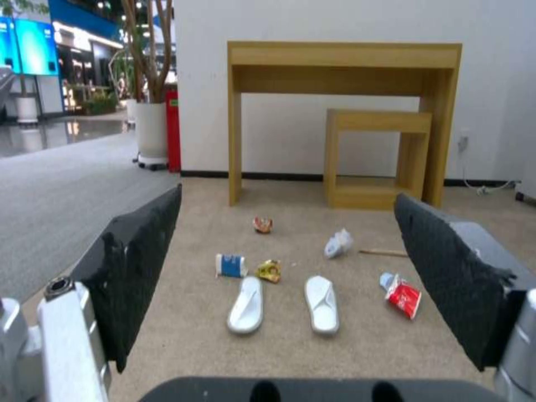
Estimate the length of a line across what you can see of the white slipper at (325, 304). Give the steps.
Real span ≈ 9.4 cm
Edges: (309, 308), (336, 302)
Span in the image = √((336 − 309)² + (308 − 302)²) = 28 px
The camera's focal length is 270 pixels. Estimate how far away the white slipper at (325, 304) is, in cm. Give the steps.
Distance from the camera = focal length × real span ÷ span in the image = 270 × 9.4 ÷ 28 = 90.6 cm
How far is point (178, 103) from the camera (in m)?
2.198
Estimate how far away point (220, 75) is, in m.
2.145
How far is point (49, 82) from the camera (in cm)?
596.8
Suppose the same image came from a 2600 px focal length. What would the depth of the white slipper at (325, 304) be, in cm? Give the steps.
Distance from the camera = focal length × real span ÷ span in the image = 2600 × 9.4 ÷ 28 = 872.9 cm
